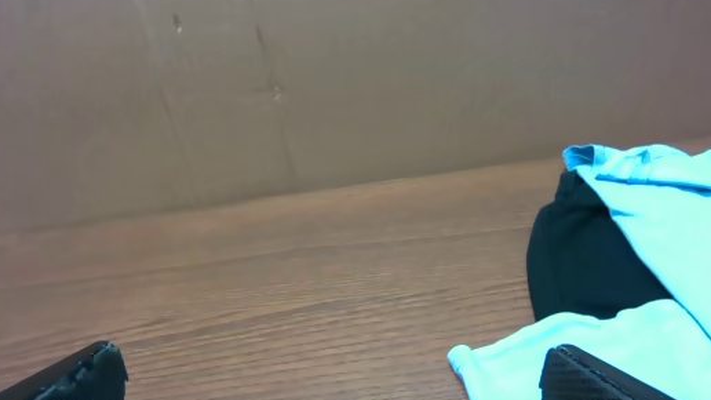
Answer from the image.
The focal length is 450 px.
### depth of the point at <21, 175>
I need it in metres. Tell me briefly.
The camera is 0.636 meters from the point at <21, 175>.

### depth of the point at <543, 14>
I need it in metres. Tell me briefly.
The camera is 0.564 meters from the point at <543, 14>.

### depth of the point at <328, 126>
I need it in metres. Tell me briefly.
The camera is 0.618 meters from the point at <328, 126>.

